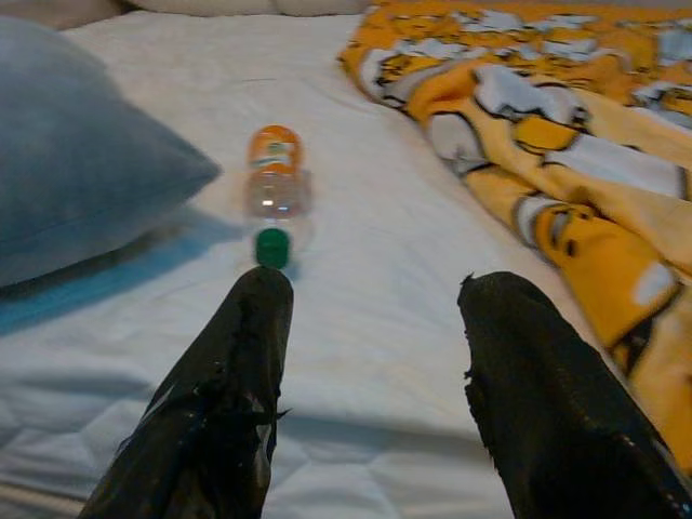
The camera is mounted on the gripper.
Does point (588, 304) fall at a range of less than 210 mm from the camera? (yes/no)
No.
Can you tell how much farther the camera is from point (351, 253) than from point (475, 333)? I need it in millimeters. Reply in plain English.
Point (351, 253) is farther by 289 mm.
I wonder if point (610, 282) is further away from the camera than point (187, 62). (yes/no)
No.
